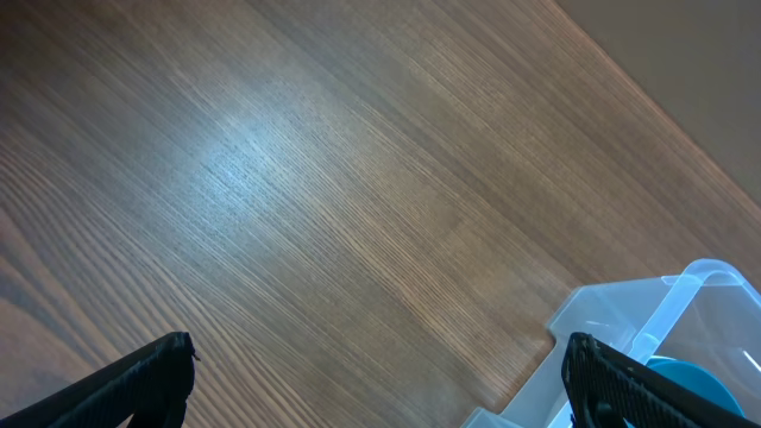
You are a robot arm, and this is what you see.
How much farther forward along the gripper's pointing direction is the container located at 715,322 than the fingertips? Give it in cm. roughly 16.9 cm
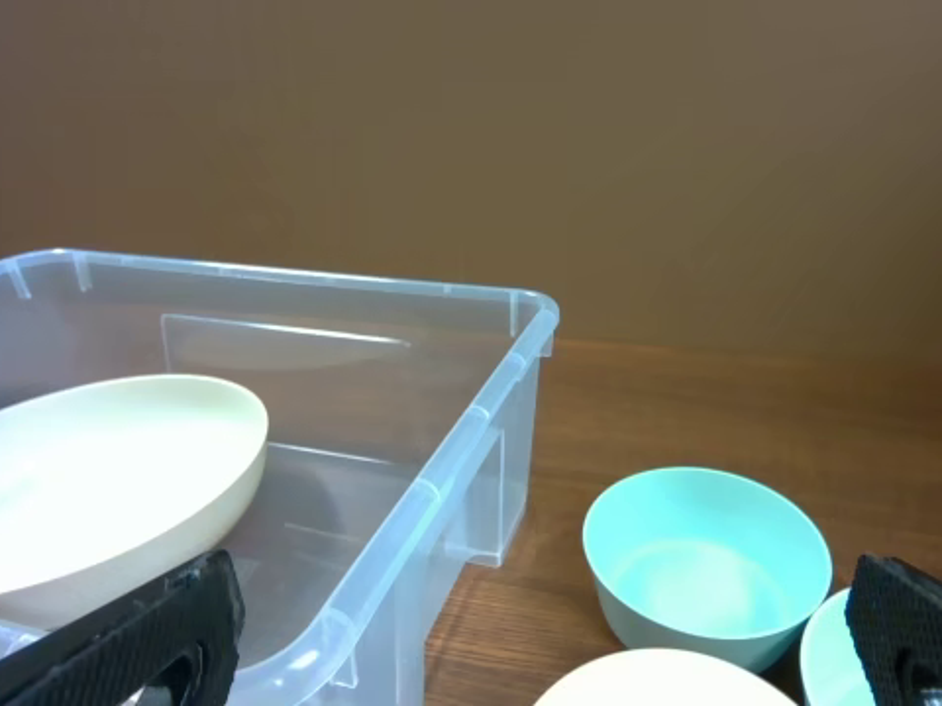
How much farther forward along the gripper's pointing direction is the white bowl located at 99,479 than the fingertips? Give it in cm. roughly 24.2 cm
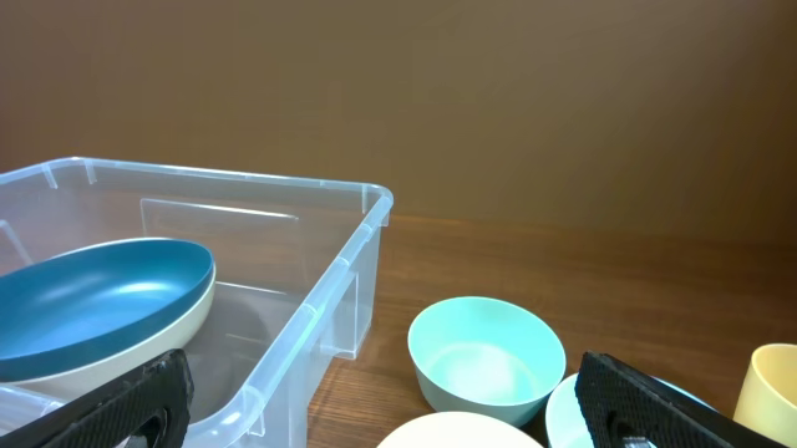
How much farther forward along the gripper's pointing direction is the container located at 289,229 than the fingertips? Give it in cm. roughly 29.4 cm
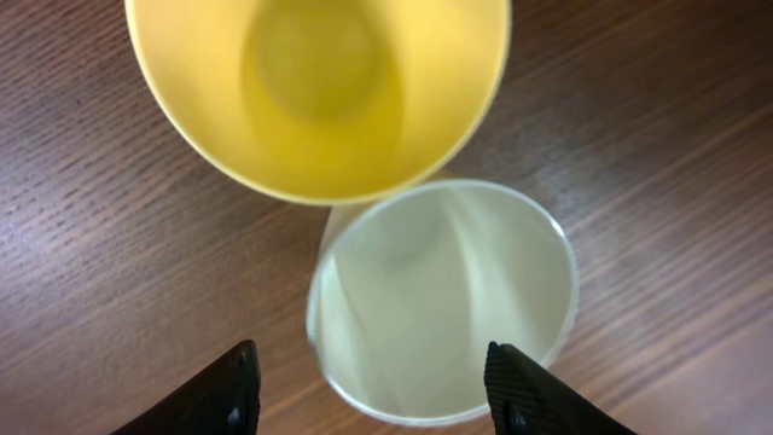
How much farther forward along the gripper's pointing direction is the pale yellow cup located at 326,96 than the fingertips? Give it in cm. roughly 9.4 cm
